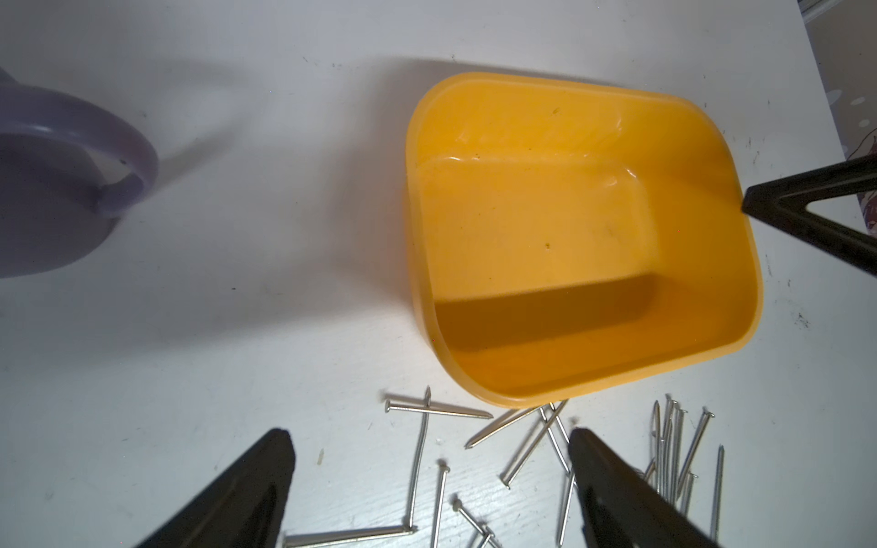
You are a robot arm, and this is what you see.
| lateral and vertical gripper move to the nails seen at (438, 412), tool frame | right by 0.1 inches, down by 2.9 inches |
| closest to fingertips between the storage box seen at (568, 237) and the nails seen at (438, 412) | the nails |
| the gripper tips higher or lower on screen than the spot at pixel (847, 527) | higher |
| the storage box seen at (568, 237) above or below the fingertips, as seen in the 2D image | above |
